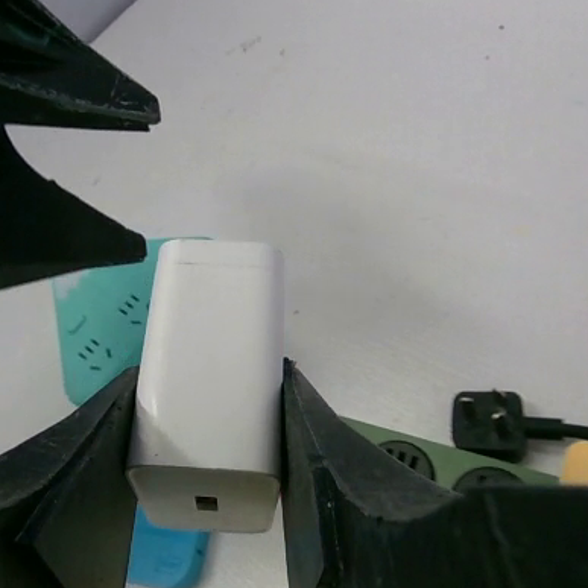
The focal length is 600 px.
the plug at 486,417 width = 0.03 m.
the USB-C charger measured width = 0.03 m.
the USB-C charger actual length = 0.07 m.
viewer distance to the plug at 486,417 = 0.30 m.
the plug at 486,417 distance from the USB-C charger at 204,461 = 0.24 m.
